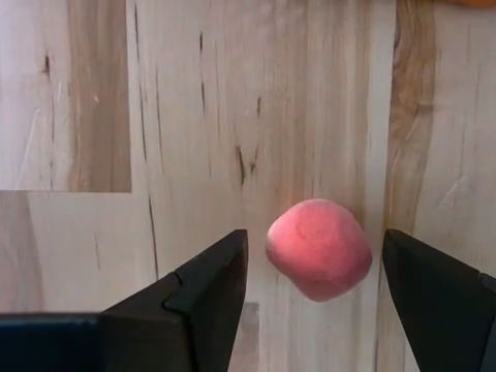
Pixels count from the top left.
Operator: Across, is the pink toy bigger than 6.6 centimetres?
1) No
2) Yes
Robot: 1
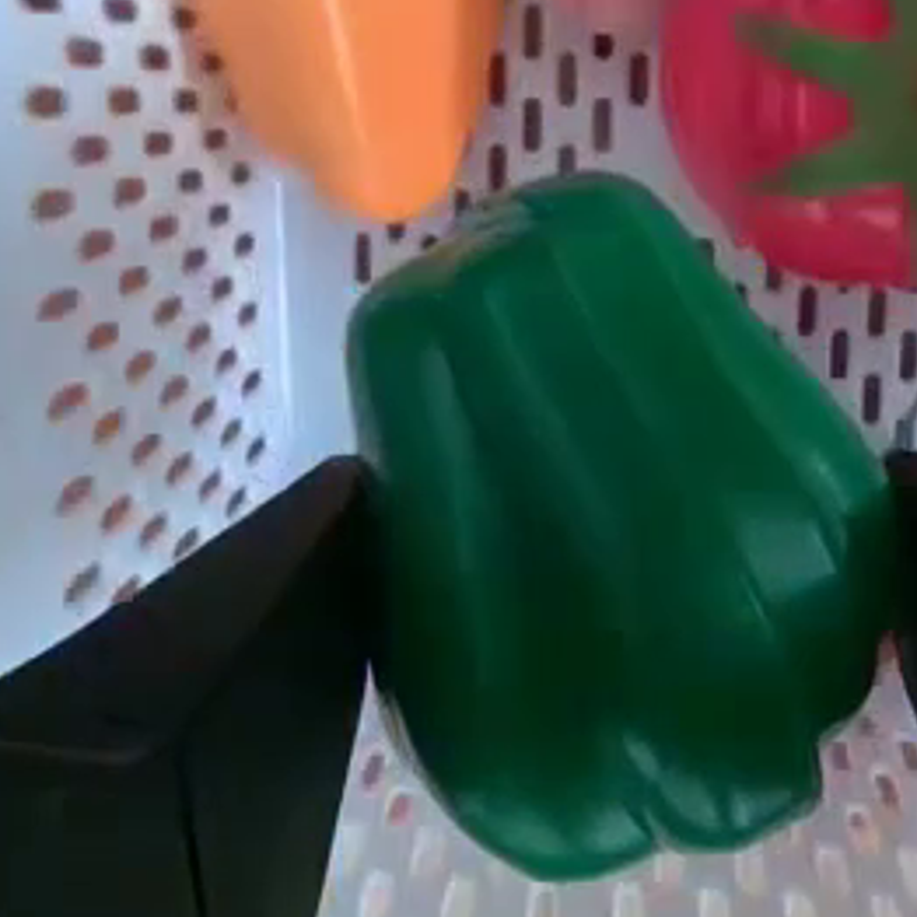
Operator: Across, is the green pepper bigger than 1.7 centimetres?
1) Yes
2) No
Robot: 1
